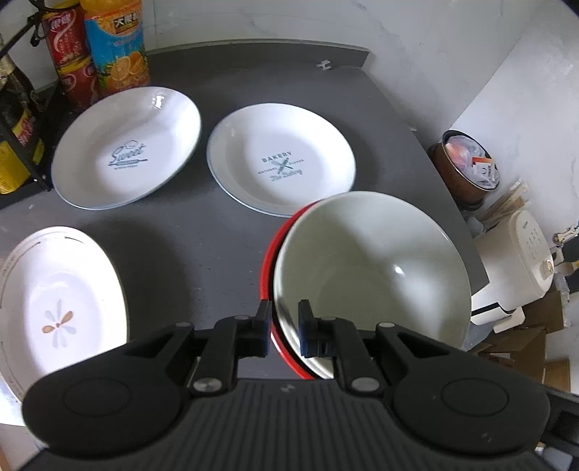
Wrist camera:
[INFO] point column 456, row 235 → point column 452, row 108 length (cm): 66.9
[INFO] front-most of point column 339, row 114, point column 452, row 108: point column 339, row 114
[INFO] camera-to-point column 397, row 162 distance (cm): 37.7
[INFO] point column 391, row 53 depth from viewpoint (cm): 46.7
[INFO] point column 306, row 176 depth (from camera) (cm): 32.0
[INFO] depth reading for point column 456, row 235 (cm): 35.1
